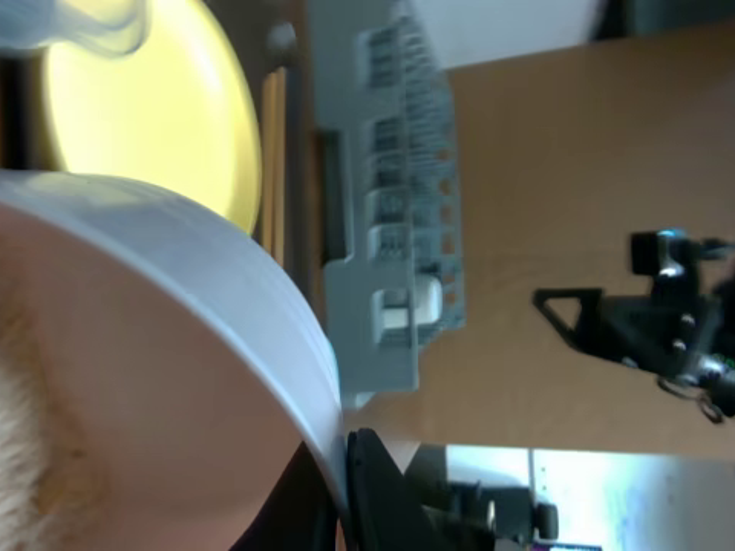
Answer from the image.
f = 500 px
> Say which is nearer to the lens: point (444, 130) or point (446, 458).
point (444, 130)
> is point (614, 225) further away than 700 mm from cam
Yes
> Measure point (268, 55) to point (614, 225), straight line. Answer in mm. Number only.
802
> what is distance of point (69, 519) to the camera
Answer in mm. Number only.
123
> For the log: distance between point (446, 458) and point (556, 164)? Answer in mm. Number only.
2840
> How far away does point (45, 375) sit from the point where this was shot? Answer in mm. Number only.
129
